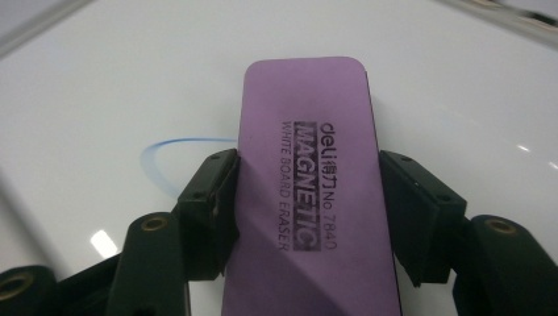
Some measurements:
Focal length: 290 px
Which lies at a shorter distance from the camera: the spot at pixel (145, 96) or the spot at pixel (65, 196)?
The spot at pixel (65, 196).
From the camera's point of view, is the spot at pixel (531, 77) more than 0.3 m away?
Nope.
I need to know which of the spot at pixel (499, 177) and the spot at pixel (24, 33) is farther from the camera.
The spot at pixel (24, 33).
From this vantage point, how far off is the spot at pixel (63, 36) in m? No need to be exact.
0.18 m.
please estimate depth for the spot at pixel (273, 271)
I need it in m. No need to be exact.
0.08 m.
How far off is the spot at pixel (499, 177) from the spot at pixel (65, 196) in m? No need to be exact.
0.19 m.
